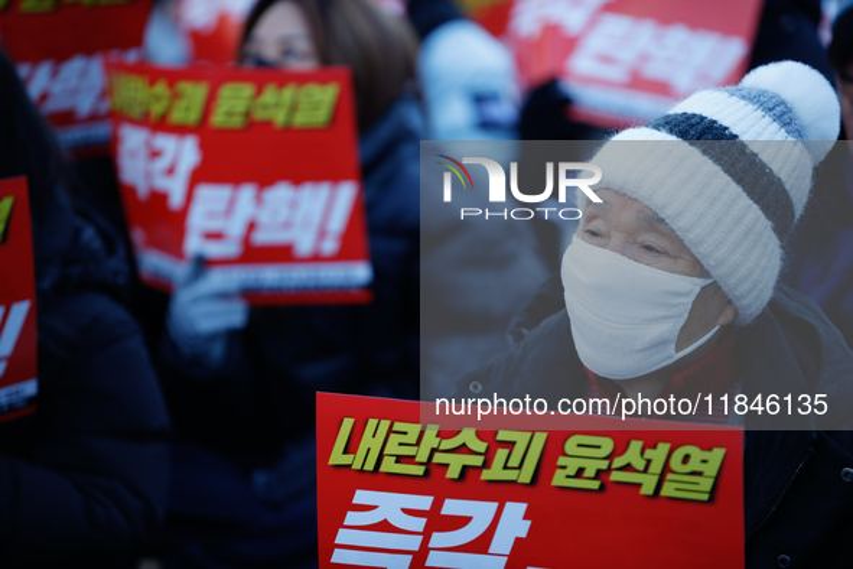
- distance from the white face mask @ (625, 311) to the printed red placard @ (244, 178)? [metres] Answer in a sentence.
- The actual distance between the white face mask @ (625, 311) and the printed red placard @ (244, 178) is close to 0.90m.
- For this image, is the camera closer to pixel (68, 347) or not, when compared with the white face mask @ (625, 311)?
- No.
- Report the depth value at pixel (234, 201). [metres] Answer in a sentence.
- Pixel (234, 201) appears at a camera distance of 1.67m.
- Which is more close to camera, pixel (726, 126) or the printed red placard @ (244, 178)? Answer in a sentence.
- For pixel (726, 126) versus the printed red placard @ (244, 178), closer to the camera is pixel (726, 126).
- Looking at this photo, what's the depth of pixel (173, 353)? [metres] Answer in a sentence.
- From the look of it, pixel (173, 353) is 1.88m from the camera.
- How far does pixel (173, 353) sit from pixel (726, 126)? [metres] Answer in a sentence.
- The vector from pixel (726, 126) to pixel (173, 353) has a length of 1.24m.
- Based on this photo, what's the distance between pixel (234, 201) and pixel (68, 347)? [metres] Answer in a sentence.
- The distance from pixel (234, 201) to pixel (68, 347) is 0.42m.
